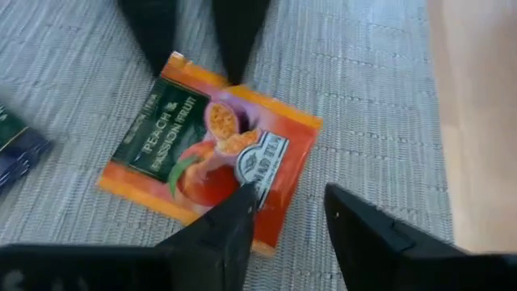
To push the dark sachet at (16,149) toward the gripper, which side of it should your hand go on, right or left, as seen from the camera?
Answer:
Left.
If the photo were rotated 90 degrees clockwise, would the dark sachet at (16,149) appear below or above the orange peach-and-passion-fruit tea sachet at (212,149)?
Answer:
Above.
